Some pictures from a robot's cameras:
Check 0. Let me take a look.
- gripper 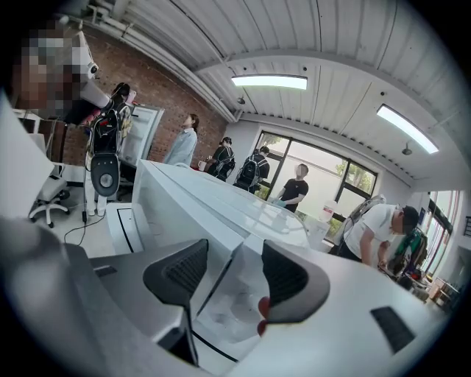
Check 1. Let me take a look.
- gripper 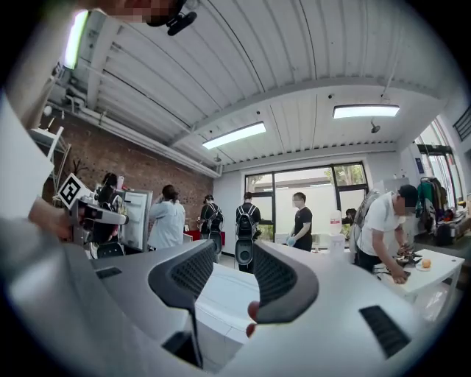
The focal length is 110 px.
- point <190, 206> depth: 10.1 feet.
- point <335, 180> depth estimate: 7.9 feet.
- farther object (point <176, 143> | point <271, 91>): Point <176, 143>.
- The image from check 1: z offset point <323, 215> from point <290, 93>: 4.5 feet.
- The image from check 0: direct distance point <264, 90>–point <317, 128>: 5.2 feet.
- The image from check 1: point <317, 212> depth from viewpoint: 8.3 feet.
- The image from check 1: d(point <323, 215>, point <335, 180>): 3.3 feet.
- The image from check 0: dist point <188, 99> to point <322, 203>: 13.9 feet.
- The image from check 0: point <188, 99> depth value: 6.9 feet.
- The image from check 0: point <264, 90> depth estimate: 6.1 feet.
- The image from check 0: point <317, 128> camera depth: 7.3 feet.
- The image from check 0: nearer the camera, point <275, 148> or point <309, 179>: Point <309, 179>.
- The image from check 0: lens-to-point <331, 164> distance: 7.9 feet.
